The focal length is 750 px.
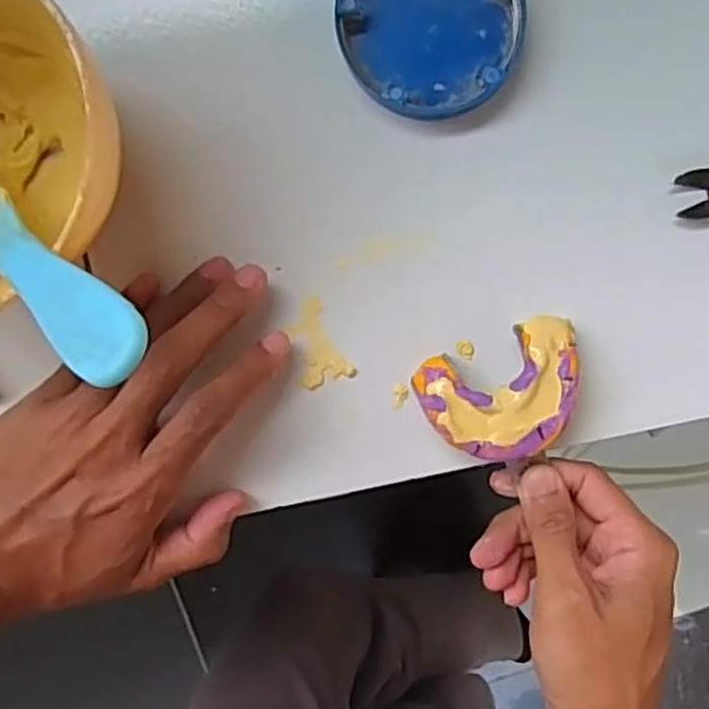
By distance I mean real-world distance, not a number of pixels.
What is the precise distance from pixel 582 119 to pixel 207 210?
16.6 centimetres

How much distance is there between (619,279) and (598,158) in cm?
5.3

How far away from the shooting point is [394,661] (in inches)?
29.33

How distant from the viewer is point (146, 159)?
33.0 centimetres

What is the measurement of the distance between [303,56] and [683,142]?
16.7 centimetres

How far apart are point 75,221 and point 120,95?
9.9 cm

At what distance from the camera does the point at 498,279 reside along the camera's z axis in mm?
328

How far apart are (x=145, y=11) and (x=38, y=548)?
22.2 centimetres

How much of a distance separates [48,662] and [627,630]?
1.269 m

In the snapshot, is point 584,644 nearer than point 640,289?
Yes

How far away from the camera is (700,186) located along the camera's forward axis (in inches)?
12.25

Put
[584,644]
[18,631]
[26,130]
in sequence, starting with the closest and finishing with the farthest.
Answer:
[584,644]
[26,130]
[18,631]

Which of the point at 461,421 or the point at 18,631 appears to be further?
the point at 18,631

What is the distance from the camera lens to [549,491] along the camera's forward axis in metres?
0.325

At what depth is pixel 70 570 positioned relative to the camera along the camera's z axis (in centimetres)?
31.6

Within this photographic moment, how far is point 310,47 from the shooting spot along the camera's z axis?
0.322 m

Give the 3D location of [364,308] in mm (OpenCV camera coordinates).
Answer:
(6, -21, 332)

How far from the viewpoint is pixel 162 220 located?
0.332 metres

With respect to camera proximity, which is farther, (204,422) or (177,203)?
(177,203)

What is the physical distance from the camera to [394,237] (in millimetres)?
330

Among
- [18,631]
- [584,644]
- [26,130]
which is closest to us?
[584,644]

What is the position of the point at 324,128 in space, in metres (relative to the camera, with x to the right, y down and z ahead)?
(-0.012, -0.097, 0.324)

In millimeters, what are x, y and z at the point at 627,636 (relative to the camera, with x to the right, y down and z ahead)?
(110, 113, 292)
